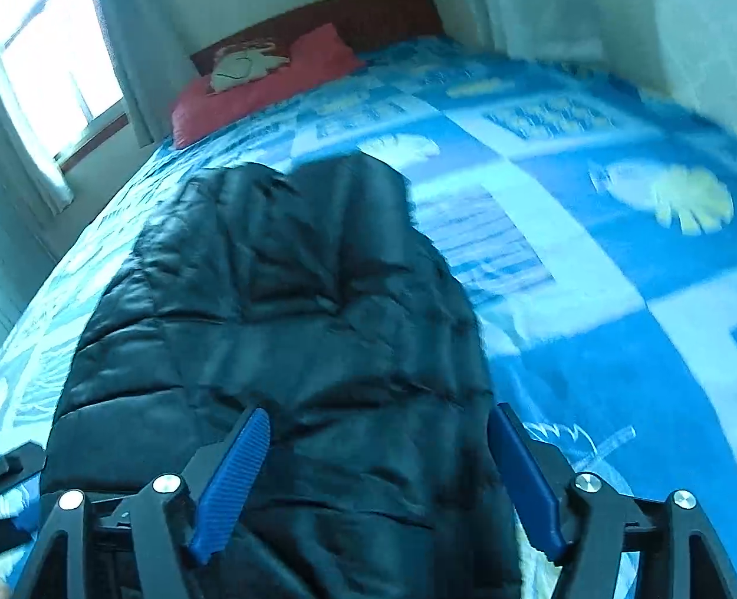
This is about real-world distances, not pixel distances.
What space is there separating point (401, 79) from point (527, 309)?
81.8 cm

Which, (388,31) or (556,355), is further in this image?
(388,31)

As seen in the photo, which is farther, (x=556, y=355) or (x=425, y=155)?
(x=425, y=155)

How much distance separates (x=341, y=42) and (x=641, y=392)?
152.5 centimetres

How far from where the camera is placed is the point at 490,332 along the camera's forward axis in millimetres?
197

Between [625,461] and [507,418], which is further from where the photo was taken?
[625,461]

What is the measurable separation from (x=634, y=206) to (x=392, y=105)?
1.608ft

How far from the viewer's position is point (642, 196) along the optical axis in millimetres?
231

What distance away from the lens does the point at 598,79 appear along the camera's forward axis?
1.488 ft

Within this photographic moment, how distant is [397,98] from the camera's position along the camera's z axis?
640 millimetres

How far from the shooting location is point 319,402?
12.8cm

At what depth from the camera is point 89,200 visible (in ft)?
5.442

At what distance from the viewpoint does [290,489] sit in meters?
0.109

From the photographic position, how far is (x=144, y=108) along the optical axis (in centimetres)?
133.3

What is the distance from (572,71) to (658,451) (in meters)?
0.681

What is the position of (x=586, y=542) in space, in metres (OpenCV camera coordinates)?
(0.040, 0.044, 0.047)

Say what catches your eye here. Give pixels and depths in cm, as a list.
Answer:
- blanket [645,268]: 18.6 cm

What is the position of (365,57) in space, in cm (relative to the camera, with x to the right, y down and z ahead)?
(-2.2, -99.5, 125.9)
